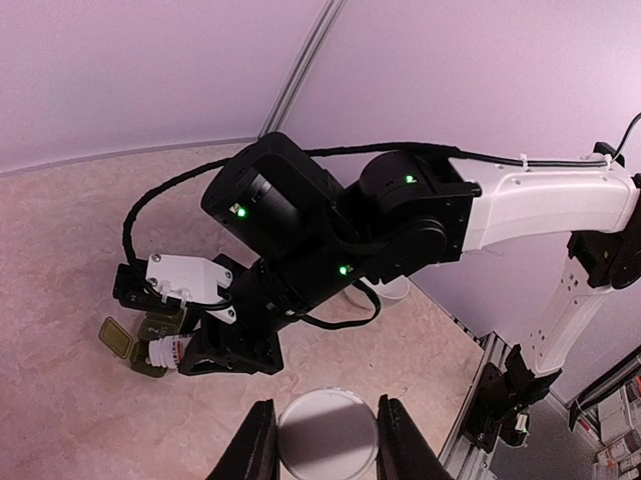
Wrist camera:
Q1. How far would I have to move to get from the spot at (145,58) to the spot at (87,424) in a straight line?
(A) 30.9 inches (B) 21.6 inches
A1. B

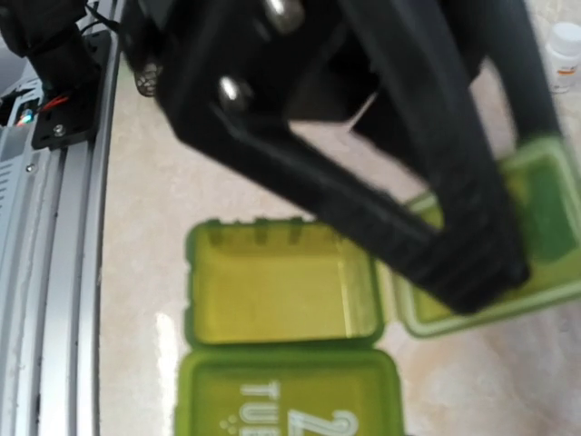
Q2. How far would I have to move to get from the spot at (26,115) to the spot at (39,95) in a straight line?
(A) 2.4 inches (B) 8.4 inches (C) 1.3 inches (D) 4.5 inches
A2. C

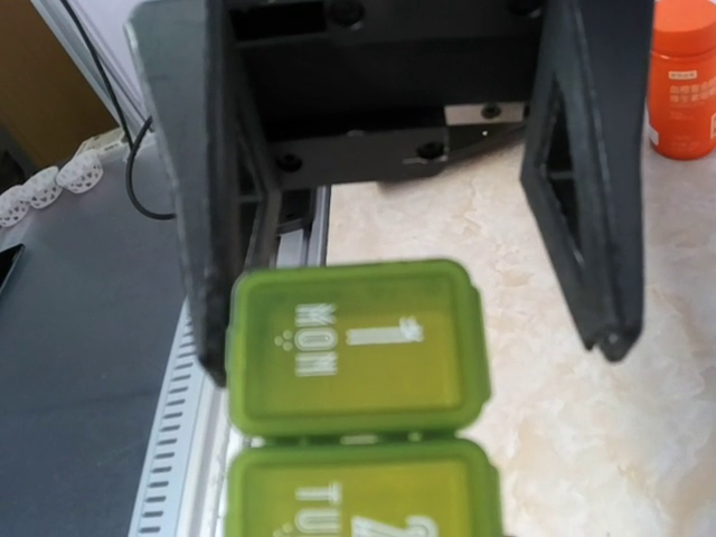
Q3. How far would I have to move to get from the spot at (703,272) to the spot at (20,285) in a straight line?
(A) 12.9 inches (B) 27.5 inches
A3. B

